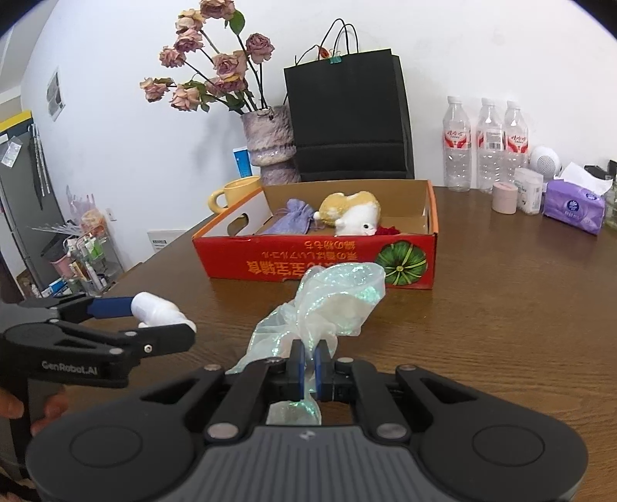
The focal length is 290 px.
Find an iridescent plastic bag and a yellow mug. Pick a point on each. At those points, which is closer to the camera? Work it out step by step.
Iridescent plastic bag: at (335, 299), depth ≈ 14.6 cm
Yellow mug: at (236, 189), depth ≈ 60.9 cm
Depths: 14.6 < 60.9
Closer: iridescent plastic bag
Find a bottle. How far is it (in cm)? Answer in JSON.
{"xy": [457, 126], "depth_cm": 49.4}
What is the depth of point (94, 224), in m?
1.413
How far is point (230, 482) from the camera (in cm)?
4.0
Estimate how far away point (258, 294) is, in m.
0.367
